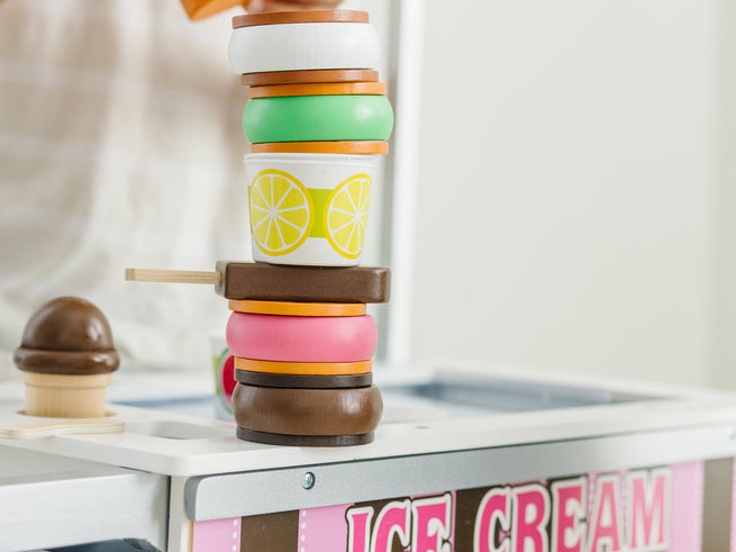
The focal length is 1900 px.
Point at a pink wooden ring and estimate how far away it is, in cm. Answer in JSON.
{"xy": [301, 337], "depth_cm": 81.2}
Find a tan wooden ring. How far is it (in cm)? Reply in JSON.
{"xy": [302, 17], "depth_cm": 81.9}
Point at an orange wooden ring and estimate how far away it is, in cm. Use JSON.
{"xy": [326, 147], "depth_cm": 82.2}
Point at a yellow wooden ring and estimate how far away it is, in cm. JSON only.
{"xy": [296, 308], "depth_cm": 81.6}
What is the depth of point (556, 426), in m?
0.92
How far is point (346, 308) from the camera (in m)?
0.82
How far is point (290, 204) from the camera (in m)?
0.82
